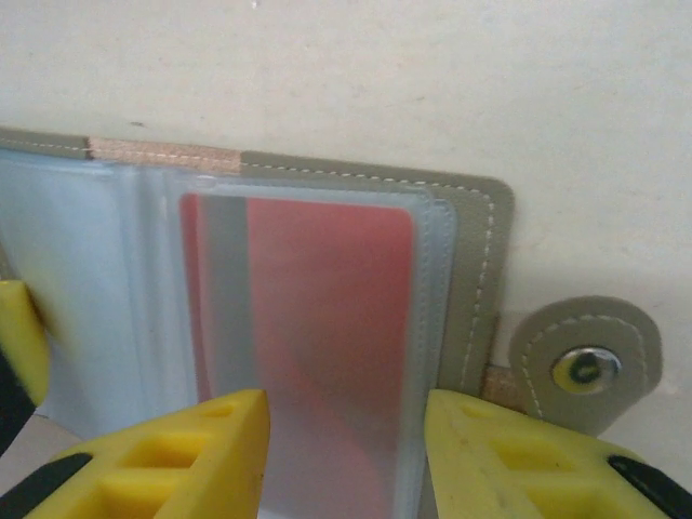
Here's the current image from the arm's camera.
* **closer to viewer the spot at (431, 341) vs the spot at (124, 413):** spot at (431, 341)
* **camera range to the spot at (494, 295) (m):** 0.08
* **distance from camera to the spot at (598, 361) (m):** 0.08
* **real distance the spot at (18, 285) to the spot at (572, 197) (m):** 0.15
